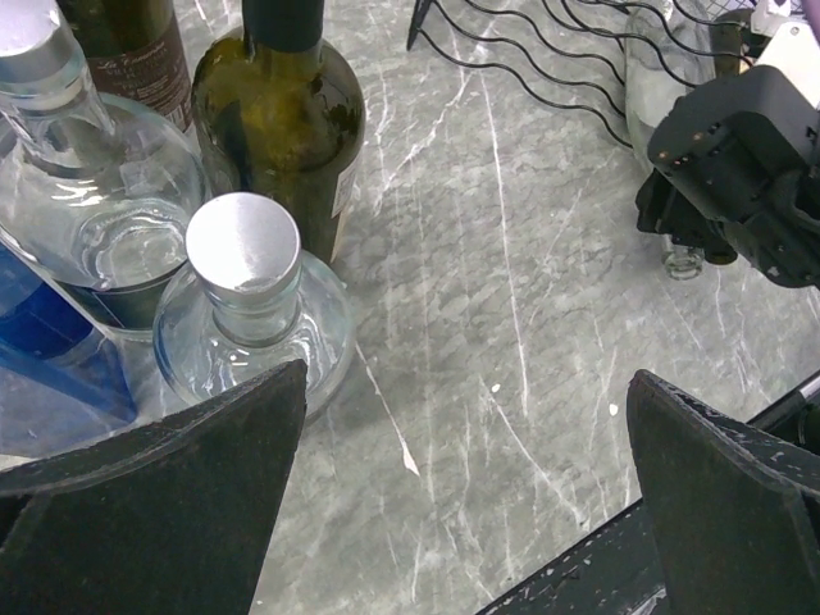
### I want to know the distance between the gripper fingertips and the dark green wine bottle @ [124, 31]. Tell me briefly.
Estimated at 9.3 in.

### How much reach is still needed along the approach axis to get level with the silver cap @ [242, 240]? Tell me briefly.
Looks like 1.6 in.

### Check the distance from my fingertips to the blue bottle @ [39, 396]. Tell me briefly.
I'd put it at 7.9 in.

### Should the TCP slide left or right to align with the silver cap @ [242, 240]? Tell me briefly.
Left, no doubt.

